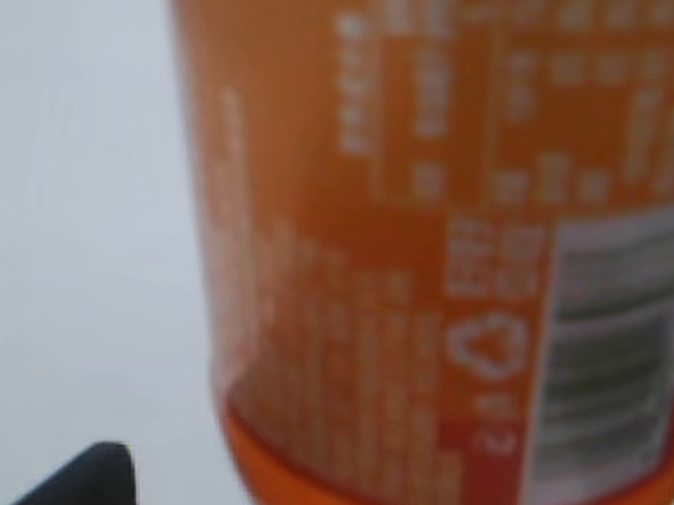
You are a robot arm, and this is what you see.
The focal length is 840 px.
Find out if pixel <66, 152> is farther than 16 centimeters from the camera yes
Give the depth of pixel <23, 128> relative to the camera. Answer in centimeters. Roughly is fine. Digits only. 38
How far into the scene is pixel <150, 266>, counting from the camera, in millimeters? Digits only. 314
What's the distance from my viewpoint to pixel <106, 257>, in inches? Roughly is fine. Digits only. 12
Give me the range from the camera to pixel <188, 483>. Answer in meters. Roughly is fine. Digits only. 0.24
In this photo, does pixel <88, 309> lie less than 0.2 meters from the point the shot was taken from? no
